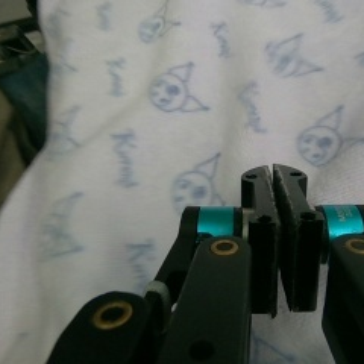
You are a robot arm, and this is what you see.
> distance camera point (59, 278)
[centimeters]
13 cm
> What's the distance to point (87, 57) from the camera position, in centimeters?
18 cm
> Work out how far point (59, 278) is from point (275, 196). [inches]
3 in
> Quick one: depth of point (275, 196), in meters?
0.10 m
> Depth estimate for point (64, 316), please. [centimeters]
10 cm
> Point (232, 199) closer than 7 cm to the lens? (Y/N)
N
